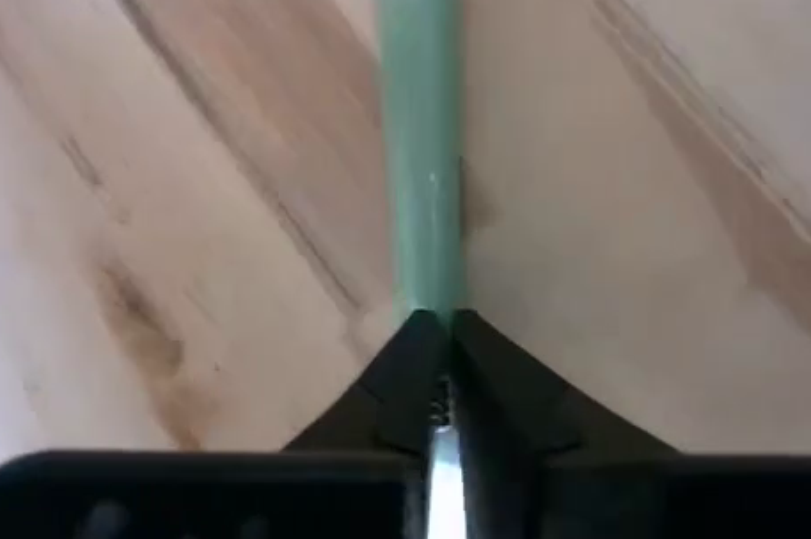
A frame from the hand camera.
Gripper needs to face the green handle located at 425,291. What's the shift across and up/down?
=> 0.2in to the left and 0.6in up.
